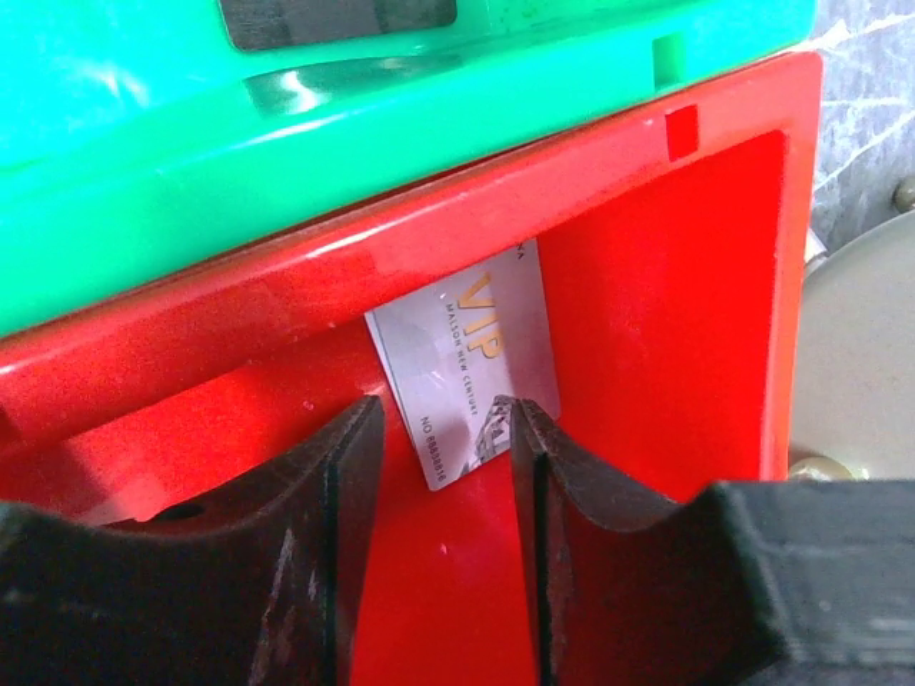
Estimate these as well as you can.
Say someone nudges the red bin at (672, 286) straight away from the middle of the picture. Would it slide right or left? Right
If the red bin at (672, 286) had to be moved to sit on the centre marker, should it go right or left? Left
